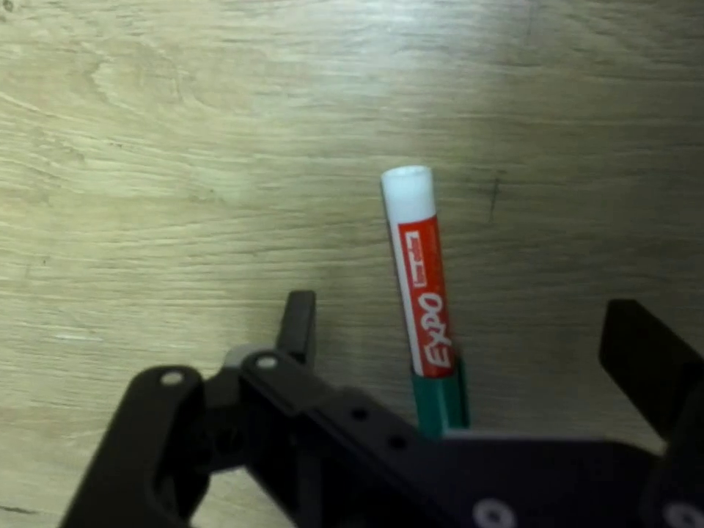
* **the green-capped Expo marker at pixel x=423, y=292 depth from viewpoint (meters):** 0.211
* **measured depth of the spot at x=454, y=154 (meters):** 0.201
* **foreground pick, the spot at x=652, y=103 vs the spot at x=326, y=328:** spot at x=652, y=103
